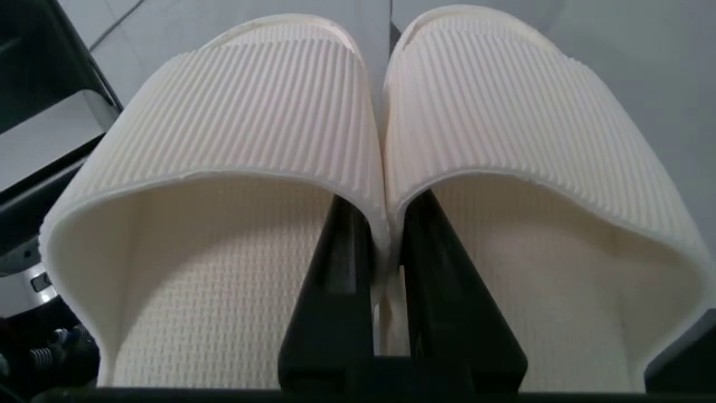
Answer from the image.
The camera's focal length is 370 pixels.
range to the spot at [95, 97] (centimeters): 33
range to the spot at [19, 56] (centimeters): 32
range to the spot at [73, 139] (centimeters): 31
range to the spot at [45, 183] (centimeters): 31
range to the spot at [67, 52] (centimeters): 33
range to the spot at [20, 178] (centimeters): 31
